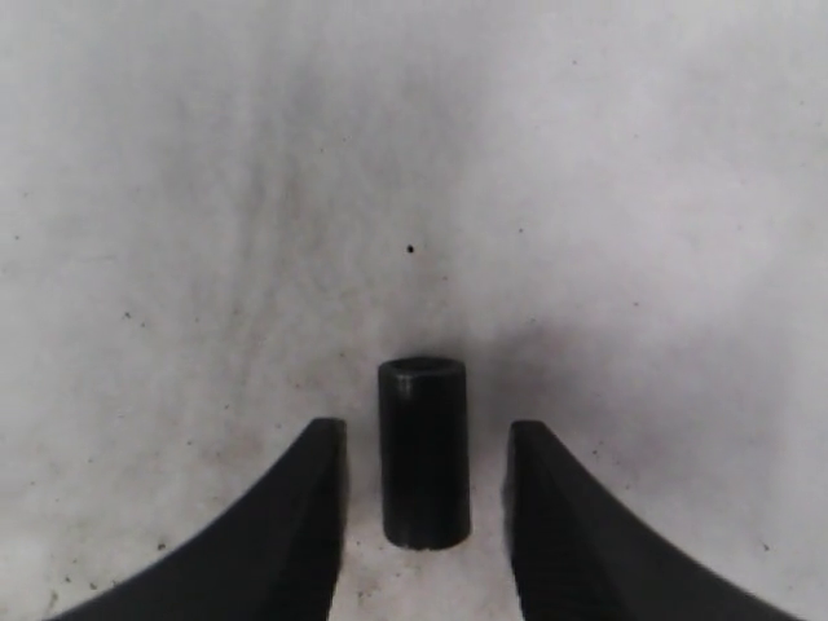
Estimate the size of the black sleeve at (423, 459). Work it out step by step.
Real size ~ 3.7 cm
Opposite edges: (421, 357), (426, 549)
Size in pixels = sqrt((426 - 421)**2 + (549 - 357)**2) = 192 px
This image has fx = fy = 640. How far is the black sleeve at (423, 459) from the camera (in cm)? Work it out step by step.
Distance from the camera = focal length * real size / size in pixels = 640 * 3.7 / 192 = 12.3 cm
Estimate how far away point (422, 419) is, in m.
0.123
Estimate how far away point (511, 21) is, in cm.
13.1
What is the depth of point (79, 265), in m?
0.134
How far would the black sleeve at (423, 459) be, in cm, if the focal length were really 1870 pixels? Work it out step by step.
Distance from the camera = focal length * real size / size in pixels = 1870 * 3.7 / 192 = 36.0 cm
